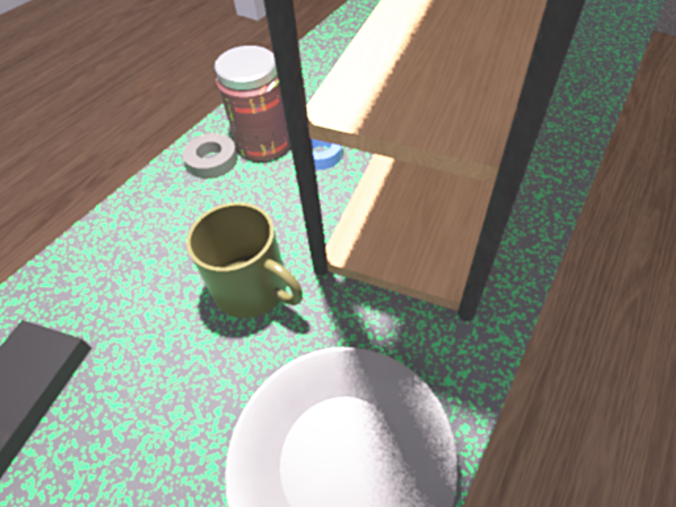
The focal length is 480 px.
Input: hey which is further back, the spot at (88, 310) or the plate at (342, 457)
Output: The spot at (88, 310)
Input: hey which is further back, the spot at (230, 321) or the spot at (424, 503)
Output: The spot at (230, 321)
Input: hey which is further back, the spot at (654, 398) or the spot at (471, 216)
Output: The spot at (654, 398)
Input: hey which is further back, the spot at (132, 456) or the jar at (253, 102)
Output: The jar at (253, 102)
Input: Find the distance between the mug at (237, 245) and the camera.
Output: 50.6 cm
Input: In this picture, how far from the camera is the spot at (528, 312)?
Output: 46.6 cm
